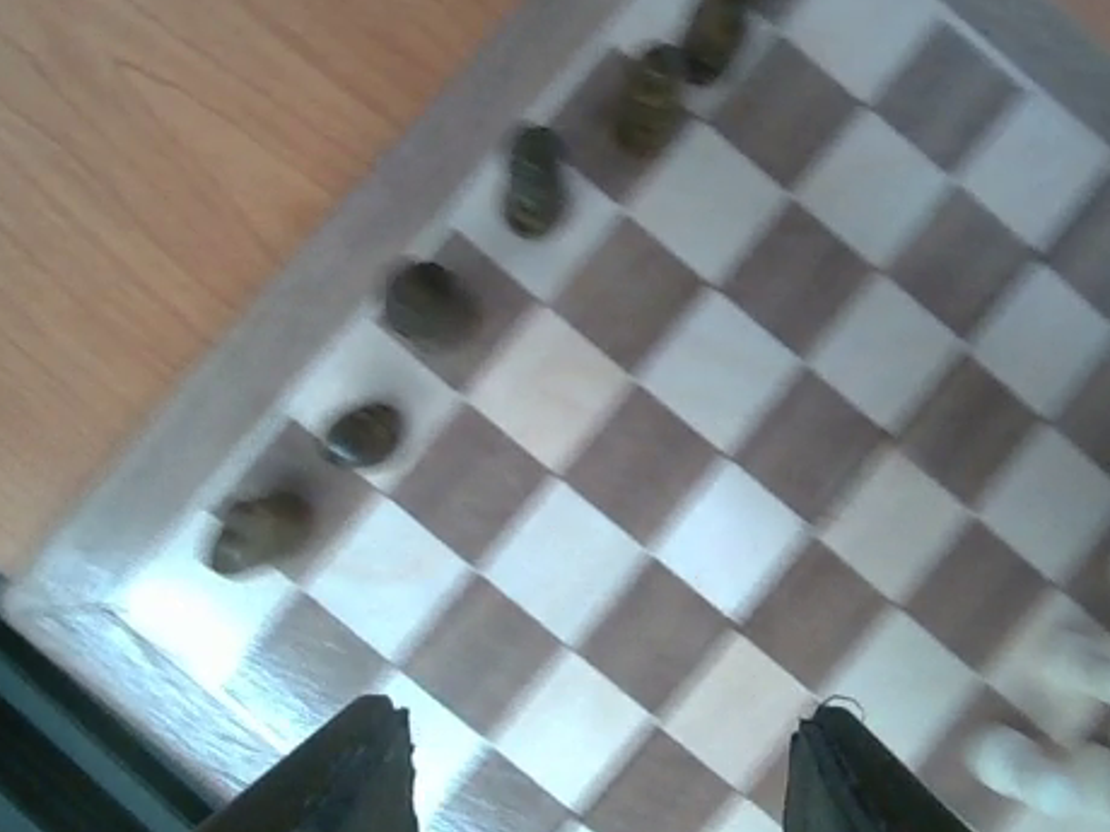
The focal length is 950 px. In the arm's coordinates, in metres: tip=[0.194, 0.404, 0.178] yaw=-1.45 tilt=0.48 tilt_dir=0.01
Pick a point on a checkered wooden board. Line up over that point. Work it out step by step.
Checkered wooden board: pixel (804, 425)
Going straight down, the gripper lands at: (581, 577)
Offset right in the picture: about 0.056 m
Offset up in the picture: about 0.039 m
Picture right, in the arm's axes = (cos(yaw), sin(yaw)) = (cos(-1.45), sin(-1.45)) = (0.121, -0.993)
Picture up, in the arm's axes = (-sin(yaw), cos(yaw)) = (0.993, 0.121)
Move = offset right * picture right + offset up * picture up = 0.056 * (0.121, -0.993) + 0.039 * (0.993, 0.121) = (0.046, -0.051) m
Target = tip + move = (0.194, 0.404) + (0.046, -0.051) = (0.240, 0.353) m
Distance to move = sqrt(0.046^2 + (-0.051)^2) = 0.069 m
Lined up before the move (within 0.02 m)? 0.069 >= 0.02, so no
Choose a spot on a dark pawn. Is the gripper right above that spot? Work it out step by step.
Dark pawn: pixel (269, 526)
Going straight down, the gripper lands at: (581, 577)
Offset right in the picture: about -0.068 m
Offset up in the picture: about 0.015 m
Picture right, in the arm's axes = (cos(yaw), sin(yaw)) = (cos(-1.45), sin(-1.45)) = (0.121, -0.993)
Picture up, in the arm's axes = (-sin(yaw), cos(yaw)) = (0.993, 0.121)
Move = offset right * picture right + offset up * picture up = -0.068 * (0.121, -0.993) + 0.015 * (0.993, 0.121) = (0.007, 0.069) m
Target = tip + move = (0.194, 0.404) + (0.007, 0.069) = (0.201, 0.473) m
Distance to move = sqrt(0.007^2 + 0.069^2) = 0.069 m
Lined up (within 0.02 m)? 0.069 >= 0.02, so no
